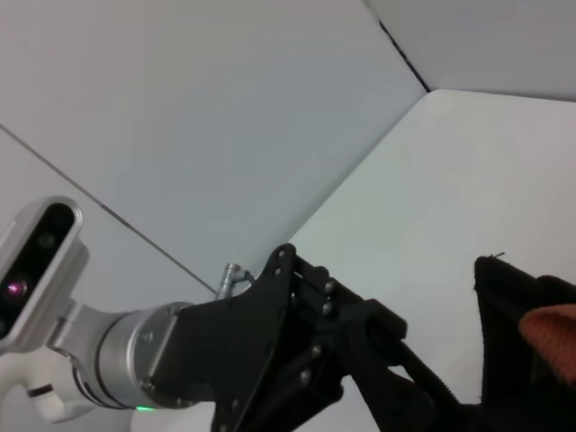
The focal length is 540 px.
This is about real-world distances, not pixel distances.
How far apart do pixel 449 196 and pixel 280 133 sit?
23.9cm

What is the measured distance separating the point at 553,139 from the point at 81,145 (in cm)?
48.9

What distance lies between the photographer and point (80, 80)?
23.35 inches

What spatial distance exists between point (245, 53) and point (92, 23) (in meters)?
0.170

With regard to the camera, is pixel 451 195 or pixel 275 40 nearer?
pixel 451 195

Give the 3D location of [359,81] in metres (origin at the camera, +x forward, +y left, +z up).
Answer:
(0.714, -0.086, 0.178)

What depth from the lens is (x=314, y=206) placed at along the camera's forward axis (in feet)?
2.437

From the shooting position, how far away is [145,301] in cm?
69.7

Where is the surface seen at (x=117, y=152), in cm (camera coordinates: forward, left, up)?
(62.9, 20.3, 7.5)

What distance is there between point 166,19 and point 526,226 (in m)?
0.431

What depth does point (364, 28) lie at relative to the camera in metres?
0.694

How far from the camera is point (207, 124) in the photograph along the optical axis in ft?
2.160

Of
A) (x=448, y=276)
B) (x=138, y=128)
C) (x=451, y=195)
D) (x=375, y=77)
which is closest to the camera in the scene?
(x=448, y=276)

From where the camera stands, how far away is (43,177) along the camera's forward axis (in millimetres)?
608

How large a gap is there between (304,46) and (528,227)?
0.356 m

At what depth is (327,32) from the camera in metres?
0.679

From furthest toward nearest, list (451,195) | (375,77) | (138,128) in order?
(375,77), (138,128), (451,195)

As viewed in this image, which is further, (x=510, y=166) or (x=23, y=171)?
(x=23, y=171)

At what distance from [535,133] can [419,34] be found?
0.636ft

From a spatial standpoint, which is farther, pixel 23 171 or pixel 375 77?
pixel 375 77

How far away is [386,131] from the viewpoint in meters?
0.750

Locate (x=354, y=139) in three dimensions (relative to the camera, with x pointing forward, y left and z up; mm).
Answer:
(736, -81, 105)

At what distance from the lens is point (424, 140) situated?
0.664 meters
